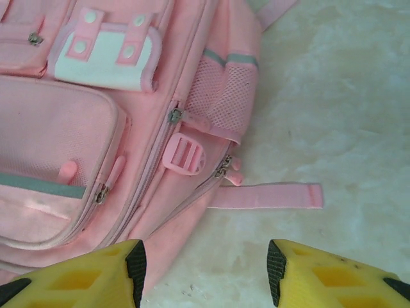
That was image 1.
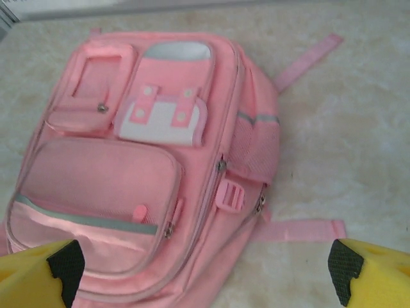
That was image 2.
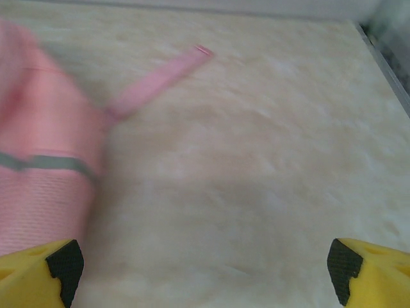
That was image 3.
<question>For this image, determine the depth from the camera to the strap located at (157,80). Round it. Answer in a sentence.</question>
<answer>Looking through the camera, the strap located at (157,80) is about 31 centimeters away.</answer>
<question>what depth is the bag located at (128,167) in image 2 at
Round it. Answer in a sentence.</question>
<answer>Looking through the camera, the bag located at (128,167) in image 2 is about 30 centimeters away.</answer>
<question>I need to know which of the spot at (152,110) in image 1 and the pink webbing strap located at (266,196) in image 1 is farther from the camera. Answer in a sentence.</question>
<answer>From the camera's viewpoint, the farther of the spot at (152,110) in image 1 and the pink webbing strap located at (266,196) in image 1 is the pink webbing strap located at (266,196) in image 1.</answer>
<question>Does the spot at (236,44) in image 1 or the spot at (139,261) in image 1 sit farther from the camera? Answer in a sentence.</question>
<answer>When the spot at (236,44) in image 1 and the spot at (139,261) in image 1 are compared by camera distance, the farther is the spot at (236,44) in image 1.</answer>
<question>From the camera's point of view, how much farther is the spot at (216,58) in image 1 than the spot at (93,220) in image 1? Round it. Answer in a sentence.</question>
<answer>Relative to the spot at (93,220) in image 1, the spot at (216,58) in image 1 is further back by 4 centimeters.</answer>
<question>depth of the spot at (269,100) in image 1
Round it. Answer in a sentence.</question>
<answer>The estimated depth of the spot at (269,100) in image 1 from the camera is 32 centimeters.</answer>
